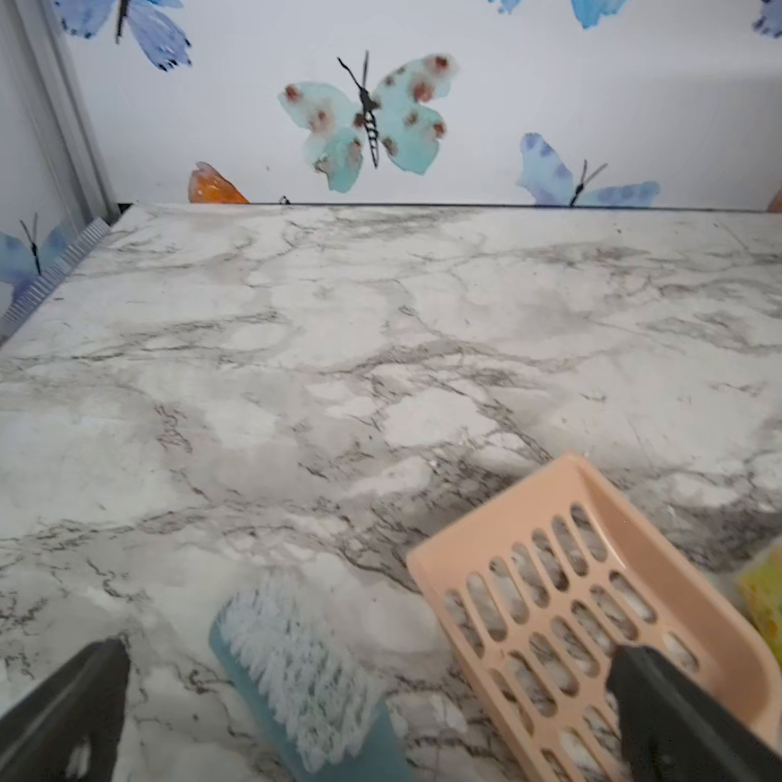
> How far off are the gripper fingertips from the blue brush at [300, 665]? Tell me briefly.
My estimate: 9.1 centimeters.
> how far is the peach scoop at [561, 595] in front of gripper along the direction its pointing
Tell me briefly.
7.5 centimeters from the fingertips.
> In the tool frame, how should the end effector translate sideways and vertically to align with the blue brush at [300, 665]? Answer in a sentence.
The in-plane displacement from the gripper axis to the blue brush at [300, 665] amounts to 2.2 centimeters to the left and 7.1 centimeters down.
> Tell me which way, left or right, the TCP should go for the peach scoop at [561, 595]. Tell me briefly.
Looks like right.
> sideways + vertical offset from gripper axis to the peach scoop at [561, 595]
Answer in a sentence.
Move 7.3 centimeters to the right and 6.6 centimeters down.
